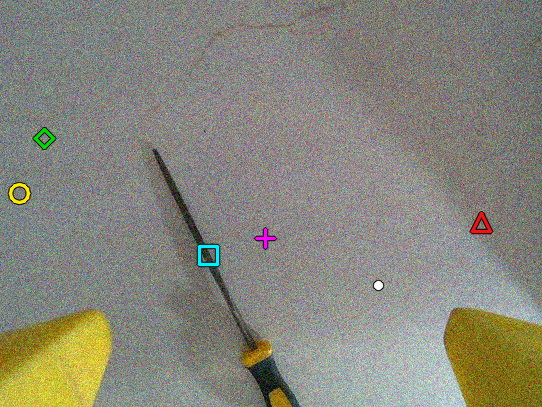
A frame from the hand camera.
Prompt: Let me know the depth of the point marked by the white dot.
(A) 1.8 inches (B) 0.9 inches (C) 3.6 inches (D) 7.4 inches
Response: (D)

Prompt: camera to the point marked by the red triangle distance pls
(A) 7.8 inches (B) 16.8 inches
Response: (A)

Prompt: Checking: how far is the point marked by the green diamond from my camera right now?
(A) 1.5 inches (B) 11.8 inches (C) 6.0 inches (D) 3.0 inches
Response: (C)

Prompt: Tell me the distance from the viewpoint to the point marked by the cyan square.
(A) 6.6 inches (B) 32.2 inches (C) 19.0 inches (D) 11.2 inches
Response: (A)

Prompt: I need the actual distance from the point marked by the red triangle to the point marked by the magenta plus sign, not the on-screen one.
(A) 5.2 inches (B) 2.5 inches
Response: (A)

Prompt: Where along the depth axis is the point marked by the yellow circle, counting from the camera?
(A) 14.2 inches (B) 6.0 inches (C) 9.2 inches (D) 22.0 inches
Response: (B)

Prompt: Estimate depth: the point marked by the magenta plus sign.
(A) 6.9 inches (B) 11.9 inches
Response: (A)

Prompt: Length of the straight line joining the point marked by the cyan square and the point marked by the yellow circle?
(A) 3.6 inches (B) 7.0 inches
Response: (A)

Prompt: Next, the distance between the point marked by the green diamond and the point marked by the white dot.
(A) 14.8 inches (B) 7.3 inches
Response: (B)

